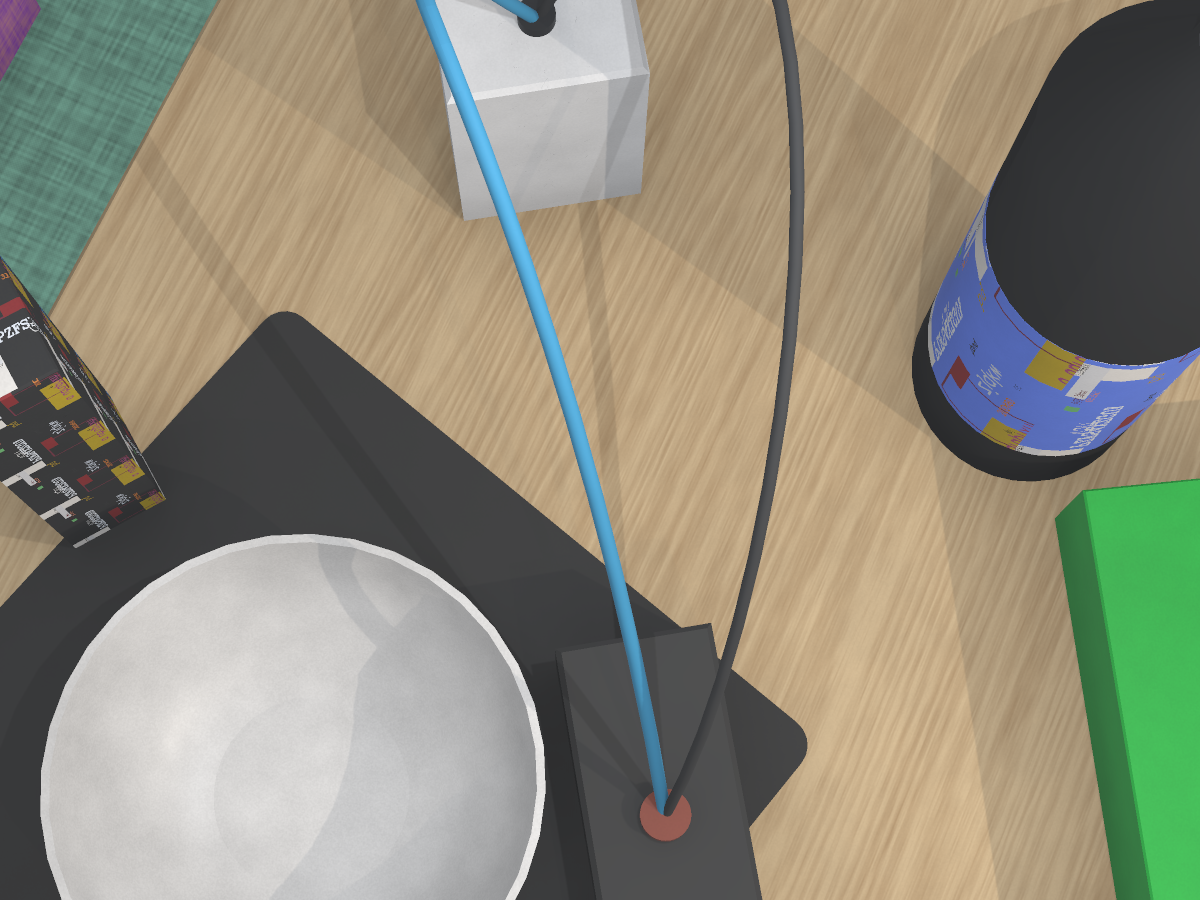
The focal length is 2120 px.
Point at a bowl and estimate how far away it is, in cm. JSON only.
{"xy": [294, 737], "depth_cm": 78.6}
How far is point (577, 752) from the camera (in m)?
0.747
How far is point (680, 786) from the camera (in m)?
0.709
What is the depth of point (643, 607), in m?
0.804
